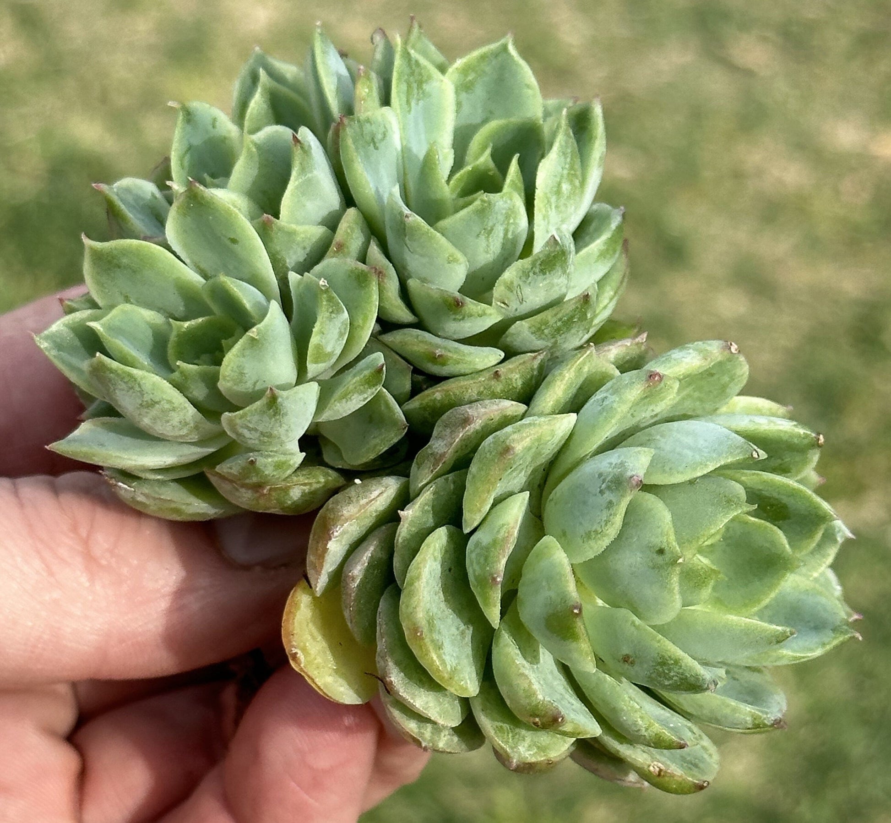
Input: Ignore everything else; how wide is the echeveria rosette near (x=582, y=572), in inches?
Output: approx. 2.2 in
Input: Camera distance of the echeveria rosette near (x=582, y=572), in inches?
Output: approx. 5.4 in
